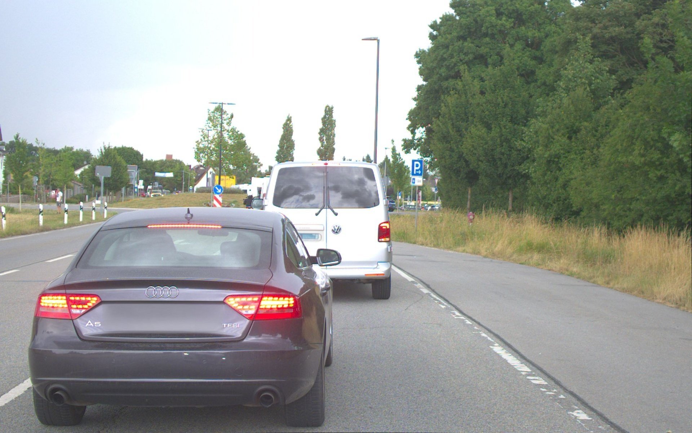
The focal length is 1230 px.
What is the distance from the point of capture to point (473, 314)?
15711 mm

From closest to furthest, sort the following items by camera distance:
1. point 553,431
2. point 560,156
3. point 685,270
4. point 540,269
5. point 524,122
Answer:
1. point 553,431
2. point 685,270
3. point 540,269
4. point 560,156
5. point 524,122

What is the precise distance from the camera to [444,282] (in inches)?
841

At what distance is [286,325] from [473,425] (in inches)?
70.9

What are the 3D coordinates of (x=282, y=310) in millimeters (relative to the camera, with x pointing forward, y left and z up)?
(7141, 357, -562)

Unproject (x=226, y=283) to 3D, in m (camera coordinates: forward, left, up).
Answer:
(7.05, 0.67, -0.40)

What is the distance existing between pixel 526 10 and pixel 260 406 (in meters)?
65.3

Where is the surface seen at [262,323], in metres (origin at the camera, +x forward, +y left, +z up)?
(7.06, 0.47, -0.63)

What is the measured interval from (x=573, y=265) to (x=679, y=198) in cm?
470

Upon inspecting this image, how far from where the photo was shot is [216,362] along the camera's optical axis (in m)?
6.89

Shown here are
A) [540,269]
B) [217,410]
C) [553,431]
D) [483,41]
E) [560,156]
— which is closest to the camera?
[217,410]

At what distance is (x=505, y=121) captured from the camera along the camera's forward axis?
5142 cm

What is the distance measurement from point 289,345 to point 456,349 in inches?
207

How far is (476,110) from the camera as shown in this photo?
5738cm

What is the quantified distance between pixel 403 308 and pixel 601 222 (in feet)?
66.2

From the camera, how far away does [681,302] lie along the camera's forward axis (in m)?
20.0

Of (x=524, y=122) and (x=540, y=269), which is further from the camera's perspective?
(x=524, y=122)

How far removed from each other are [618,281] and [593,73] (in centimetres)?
2163

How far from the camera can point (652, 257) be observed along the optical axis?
22935 mm

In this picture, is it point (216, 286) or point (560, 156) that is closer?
point (216, 286)

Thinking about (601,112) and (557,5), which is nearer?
(601,112)

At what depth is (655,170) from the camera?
3159 centimetres

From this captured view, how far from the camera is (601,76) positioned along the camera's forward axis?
44.1 m
